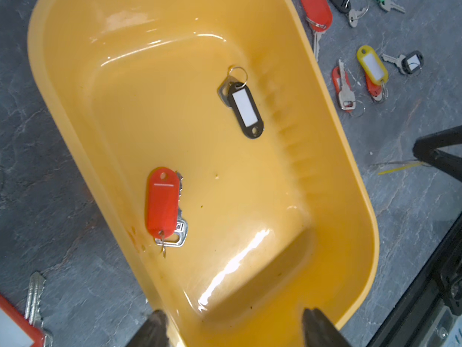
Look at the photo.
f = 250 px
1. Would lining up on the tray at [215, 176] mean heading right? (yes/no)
no
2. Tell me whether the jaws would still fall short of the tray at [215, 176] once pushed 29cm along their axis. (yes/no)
no
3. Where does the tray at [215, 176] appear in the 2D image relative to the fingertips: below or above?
above
